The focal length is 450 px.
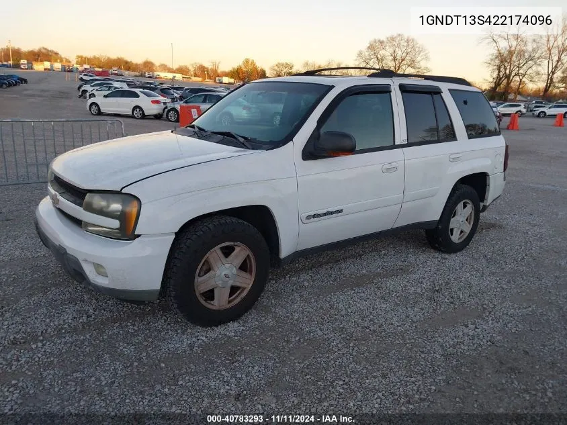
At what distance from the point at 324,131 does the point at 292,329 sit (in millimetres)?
1552

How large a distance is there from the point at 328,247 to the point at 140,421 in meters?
2.03

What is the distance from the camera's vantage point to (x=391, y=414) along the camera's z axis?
8.29 ft

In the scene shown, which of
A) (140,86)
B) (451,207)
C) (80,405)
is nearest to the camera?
(80,405)

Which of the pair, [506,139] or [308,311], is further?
[506,139]

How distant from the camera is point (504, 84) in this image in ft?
241

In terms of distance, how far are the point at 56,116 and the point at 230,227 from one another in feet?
70.1

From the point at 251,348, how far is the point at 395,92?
8.60ft

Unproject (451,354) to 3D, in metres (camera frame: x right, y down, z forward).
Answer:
(1.16, 0.98, 3.12)

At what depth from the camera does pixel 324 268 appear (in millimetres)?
4453

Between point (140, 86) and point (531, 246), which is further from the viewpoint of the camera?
point (140, 86)

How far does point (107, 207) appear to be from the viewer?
2825 millimetres

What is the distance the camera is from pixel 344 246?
4.02 m

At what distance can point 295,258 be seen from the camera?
371cm

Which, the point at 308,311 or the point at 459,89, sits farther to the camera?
the point at 459,89

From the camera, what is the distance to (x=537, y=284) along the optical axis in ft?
14.2

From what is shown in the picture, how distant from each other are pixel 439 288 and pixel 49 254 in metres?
3.77

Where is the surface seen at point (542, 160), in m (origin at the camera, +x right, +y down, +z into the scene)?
(7.54, -1.52, 13.09)

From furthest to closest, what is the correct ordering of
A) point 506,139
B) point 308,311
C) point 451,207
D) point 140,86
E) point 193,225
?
point 140,86 > point 506,139 > point 451,207 > point 308,311 > point 193,225

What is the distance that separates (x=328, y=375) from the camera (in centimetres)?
283

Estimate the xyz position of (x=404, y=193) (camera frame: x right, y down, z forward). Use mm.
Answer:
(1118, -181, 4171)

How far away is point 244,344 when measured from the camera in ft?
10.3

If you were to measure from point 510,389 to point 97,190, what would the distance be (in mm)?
2867
